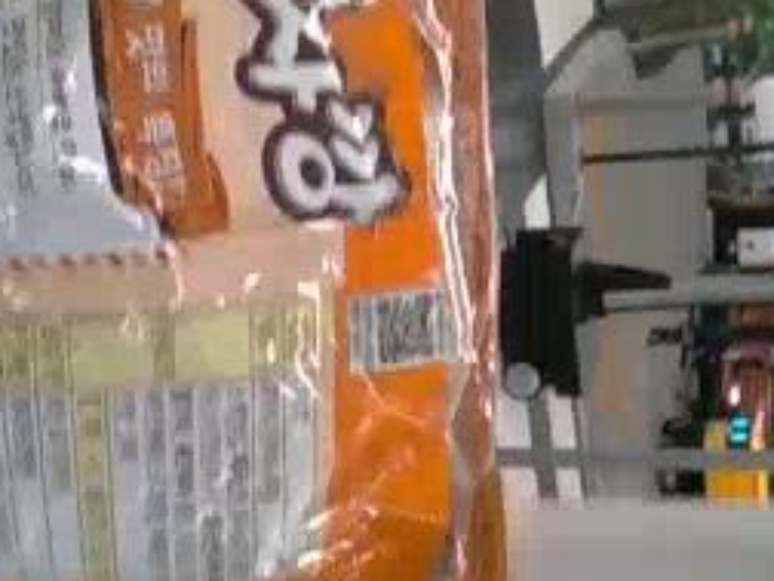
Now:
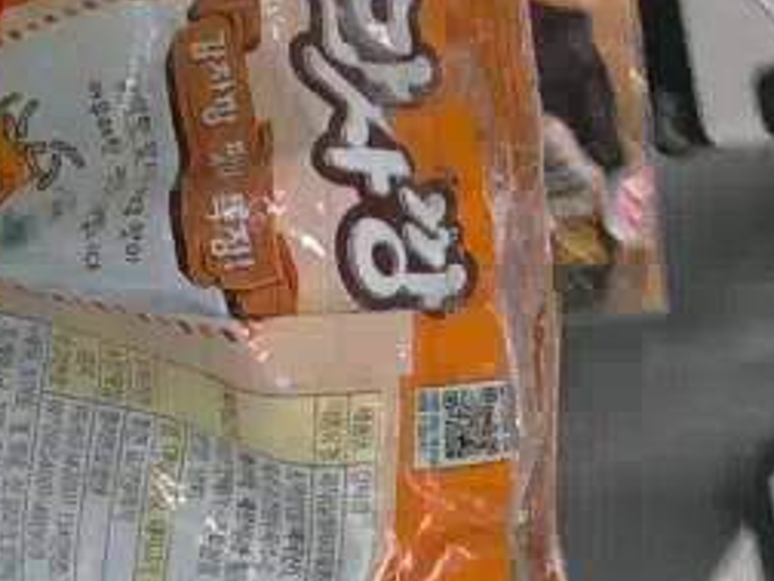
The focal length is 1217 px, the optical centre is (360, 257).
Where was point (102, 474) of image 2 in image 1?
moved
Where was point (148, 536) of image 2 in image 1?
moved
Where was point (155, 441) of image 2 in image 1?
moved
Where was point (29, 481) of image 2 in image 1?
moved
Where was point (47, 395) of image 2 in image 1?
moved
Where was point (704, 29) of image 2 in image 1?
out of view
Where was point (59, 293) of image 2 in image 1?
moved
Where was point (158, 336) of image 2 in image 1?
moved
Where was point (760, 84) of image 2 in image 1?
out of view
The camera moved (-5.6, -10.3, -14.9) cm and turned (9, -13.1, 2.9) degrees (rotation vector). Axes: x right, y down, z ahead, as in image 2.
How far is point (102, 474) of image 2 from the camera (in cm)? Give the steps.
In image 1: it moved, so can't triangulate
Depth by eye ~ 17.3 cm
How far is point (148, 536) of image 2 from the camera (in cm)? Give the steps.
In image 1: it moved, so can't triangulate
Depth by eye ~ 17.2 cm
